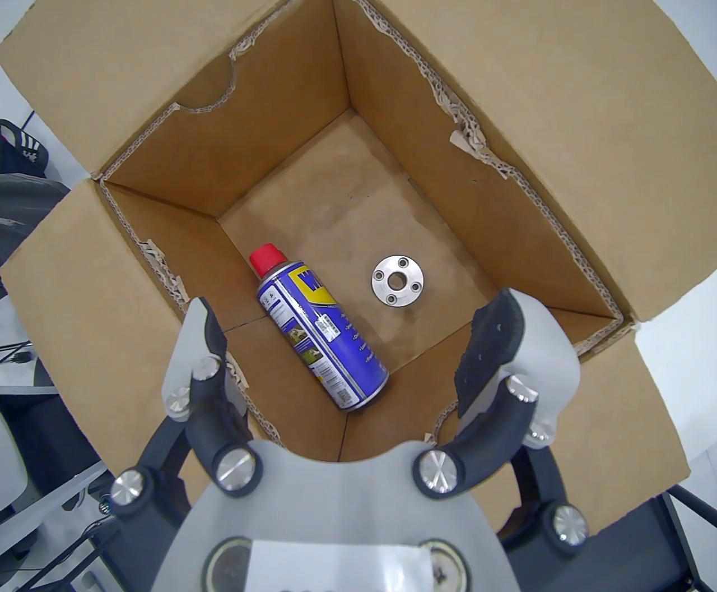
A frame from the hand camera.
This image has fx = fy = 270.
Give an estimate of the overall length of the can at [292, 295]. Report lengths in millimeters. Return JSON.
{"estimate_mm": 195}
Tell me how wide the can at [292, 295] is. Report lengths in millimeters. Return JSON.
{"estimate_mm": 62}
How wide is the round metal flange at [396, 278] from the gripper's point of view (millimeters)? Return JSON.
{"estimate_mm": 56}
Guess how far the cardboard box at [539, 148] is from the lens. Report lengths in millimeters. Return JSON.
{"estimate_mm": 146}
